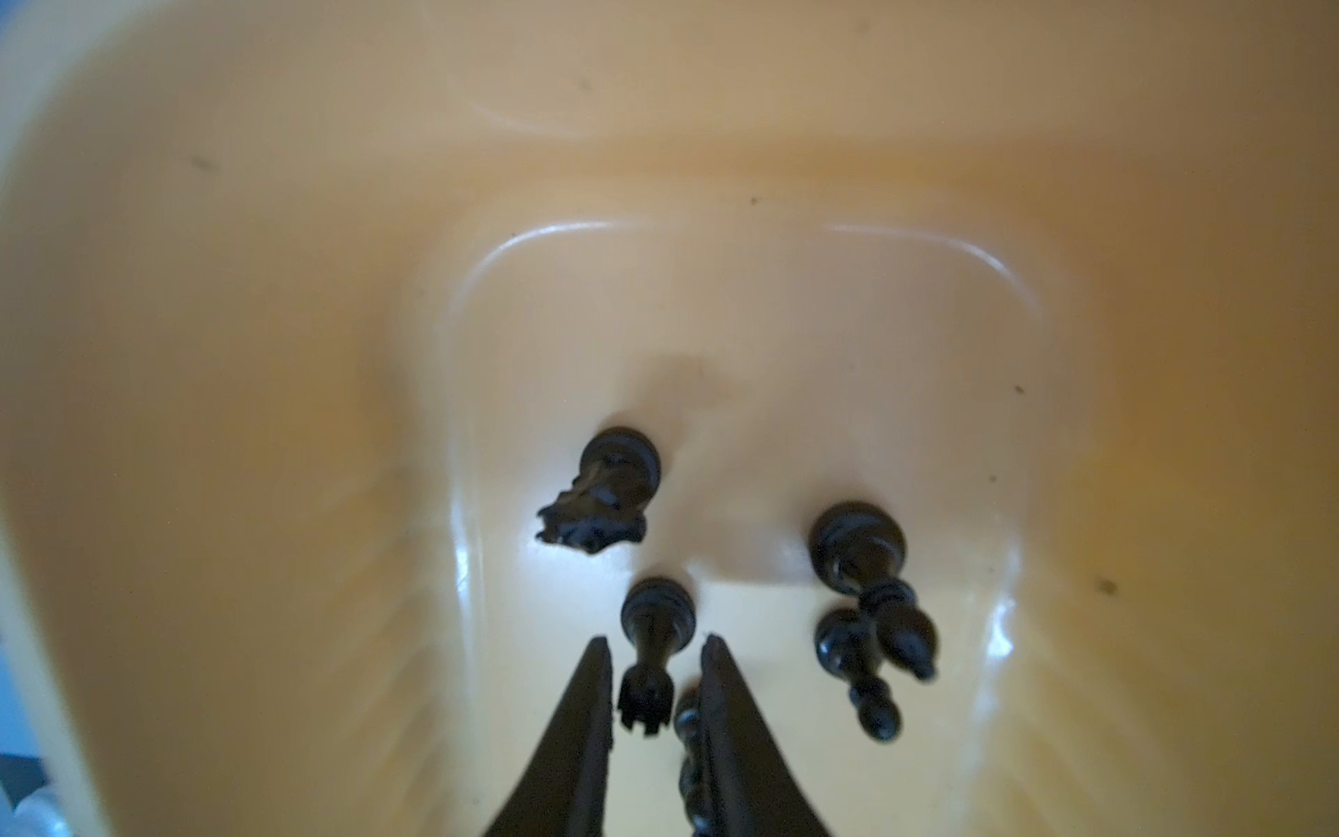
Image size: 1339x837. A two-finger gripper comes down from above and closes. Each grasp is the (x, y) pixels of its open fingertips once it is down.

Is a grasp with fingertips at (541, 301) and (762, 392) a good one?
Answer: No

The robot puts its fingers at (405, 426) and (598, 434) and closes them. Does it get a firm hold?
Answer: No

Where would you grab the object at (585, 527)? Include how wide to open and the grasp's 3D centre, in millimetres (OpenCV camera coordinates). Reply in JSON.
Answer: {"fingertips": [[518, 468], [716, 481]], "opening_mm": 42, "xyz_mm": [-8, 15, 98]}

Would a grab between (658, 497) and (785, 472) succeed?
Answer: No

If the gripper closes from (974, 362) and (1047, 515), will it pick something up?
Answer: No

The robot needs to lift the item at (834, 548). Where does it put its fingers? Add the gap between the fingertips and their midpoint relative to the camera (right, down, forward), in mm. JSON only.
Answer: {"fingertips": [[768, 558], [963, 561]], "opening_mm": 39, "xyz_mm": [44, 32, 97]}

